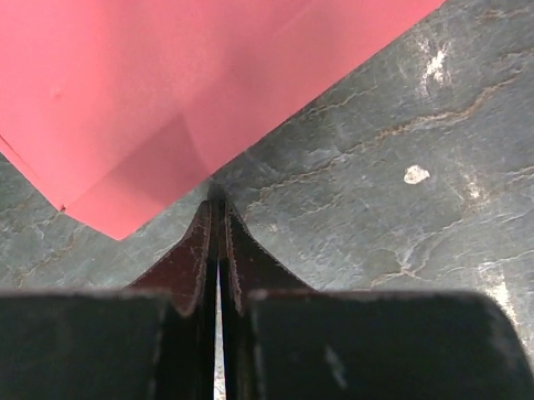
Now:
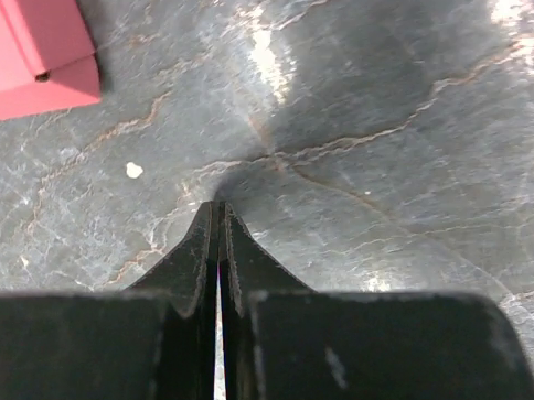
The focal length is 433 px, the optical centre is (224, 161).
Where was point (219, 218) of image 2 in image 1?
on the gripper
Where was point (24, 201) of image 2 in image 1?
hidden
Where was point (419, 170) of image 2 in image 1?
out of view
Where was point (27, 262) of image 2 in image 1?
hidden
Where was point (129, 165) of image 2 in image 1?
[412, 169]
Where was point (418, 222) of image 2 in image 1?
out of view
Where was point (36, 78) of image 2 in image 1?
moved
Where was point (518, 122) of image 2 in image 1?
out of view
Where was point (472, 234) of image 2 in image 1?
out of view
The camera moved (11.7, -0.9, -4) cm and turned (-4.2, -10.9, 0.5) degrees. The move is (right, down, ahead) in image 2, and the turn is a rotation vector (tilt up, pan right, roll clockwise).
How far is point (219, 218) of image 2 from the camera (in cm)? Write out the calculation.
Same point in image 1: it moves with the camera, so can't triangulate
Depth by eye ≈ 13.0 cm
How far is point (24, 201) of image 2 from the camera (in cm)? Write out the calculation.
Same point in image 1: hidden, so can't triangulate
Depth by eye ≈ 19.3 cm
